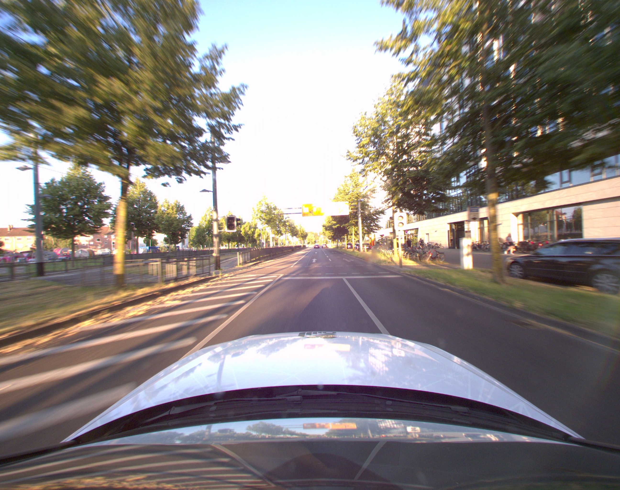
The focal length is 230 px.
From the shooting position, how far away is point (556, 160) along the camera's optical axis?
6.15 m

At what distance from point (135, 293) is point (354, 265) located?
39.7ft

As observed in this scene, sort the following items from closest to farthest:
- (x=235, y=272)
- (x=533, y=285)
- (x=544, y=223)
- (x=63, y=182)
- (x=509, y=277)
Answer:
(x=533, y=285) < (x=509, y=277) < (x=235, y=272) < (x=544, y=223) < (x=63, y=182)

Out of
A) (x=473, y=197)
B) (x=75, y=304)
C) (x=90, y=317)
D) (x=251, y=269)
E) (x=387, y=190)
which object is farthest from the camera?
(x=387, y=190)

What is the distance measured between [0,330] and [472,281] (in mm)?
10431

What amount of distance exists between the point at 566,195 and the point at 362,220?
22.6m

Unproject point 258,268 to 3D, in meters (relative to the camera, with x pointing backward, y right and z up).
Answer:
(-14.82, -3.57, -1.59)

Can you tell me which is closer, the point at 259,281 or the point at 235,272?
the point at 259,281

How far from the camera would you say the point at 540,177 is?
7.63 meters

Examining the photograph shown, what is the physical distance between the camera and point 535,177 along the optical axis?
7538 millimetres

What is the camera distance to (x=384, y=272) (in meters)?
11.7

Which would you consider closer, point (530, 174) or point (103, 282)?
point (530, 174)

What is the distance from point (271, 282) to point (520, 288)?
7848 mm

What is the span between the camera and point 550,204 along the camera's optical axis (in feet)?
60.7

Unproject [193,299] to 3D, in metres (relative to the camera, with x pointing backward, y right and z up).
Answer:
(-6.56, -3.42, -1.57)

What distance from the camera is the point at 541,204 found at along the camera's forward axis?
62.9 ft

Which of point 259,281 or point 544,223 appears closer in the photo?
point 259,281

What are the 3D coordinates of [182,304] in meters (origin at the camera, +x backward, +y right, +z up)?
(-6.05, -3.45, -1.58)

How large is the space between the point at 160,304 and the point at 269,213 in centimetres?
2052

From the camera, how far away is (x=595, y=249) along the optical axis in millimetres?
6122

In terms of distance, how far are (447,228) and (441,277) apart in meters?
28.9

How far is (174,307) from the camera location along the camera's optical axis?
18.9ft

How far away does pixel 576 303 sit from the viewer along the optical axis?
4604mm
